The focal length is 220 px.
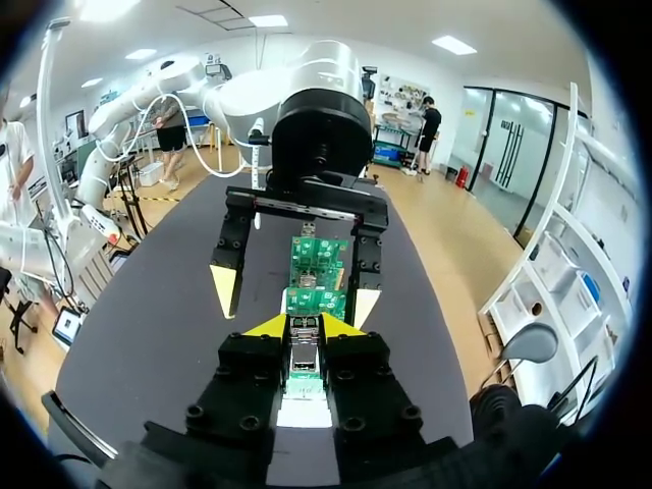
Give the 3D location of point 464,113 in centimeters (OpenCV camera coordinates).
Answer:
(318.2, -262.5, 311.6)

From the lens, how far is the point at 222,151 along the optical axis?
3.30 meters

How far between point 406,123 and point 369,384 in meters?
4.42

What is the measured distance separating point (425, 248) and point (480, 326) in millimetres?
866

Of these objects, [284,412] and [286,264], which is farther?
[286,264]

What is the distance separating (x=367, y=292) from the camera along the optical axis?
0.15m

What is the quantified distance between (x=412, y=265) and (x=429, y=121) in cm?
385.3

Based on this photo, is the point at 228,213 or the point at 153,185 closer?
the point at 228,213

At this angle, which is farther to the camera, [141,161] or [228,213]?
[141,161]

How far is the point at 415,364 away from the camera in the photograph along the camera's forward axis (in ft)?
0.84

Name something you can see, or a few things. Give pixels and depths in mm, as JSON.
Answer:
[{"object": "cards", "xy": [317, 300], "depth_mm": 195}]

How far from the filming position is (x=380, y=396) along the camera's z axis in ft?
0.20

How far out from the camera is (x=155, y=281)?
0.33m

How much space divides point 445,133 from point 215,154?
454.2 centimetres

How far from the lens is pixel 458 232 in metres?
2.01

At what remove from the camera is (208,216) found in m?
0.53

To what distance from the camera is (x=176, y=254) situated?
401 mm

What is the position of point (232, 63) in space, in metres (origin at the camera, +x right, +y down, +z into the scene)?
(-1.491, -3.254, 2.811)
